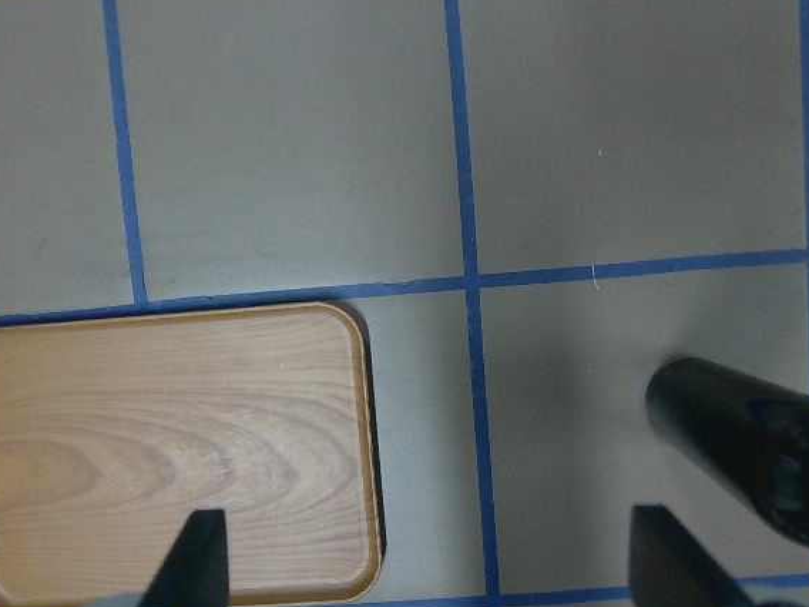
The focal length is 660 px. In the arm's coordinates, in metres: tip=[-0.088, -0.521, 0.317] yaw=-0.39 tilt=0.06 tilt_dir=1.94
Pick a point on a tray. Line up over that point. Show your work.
Tray: at (104, 429)
Where the gripper would land: (409, 337)
Error right in the image ≈ -0.228 m
Error up in the image ≈ -0.070 m
Image right, in the arm's axes = (cos(yaw), sin(yaw)) = (cos(-0.39), sin(-0.39)) = (0.925, -0.380)
Image up, in the arm's axes = (-sin(yaw), cos(yaw)) = (0.380, 0.925)
Move = error right × image right + error up × image up = -0.228 × (0.925, -0.380) + (-0.070) × (0.380, 0.925) = (-0.238, 0.022) m
Goal = tip + move = (-0.088, -0.521) + (-0.238, 0.022) = (-0.326, -0.499) m
Distance to move = √((-0.238)² + 0.022²) = 0.239 m
Lined up before the move (within 0.02 m)? 0.239 ≥ 0.02, so no
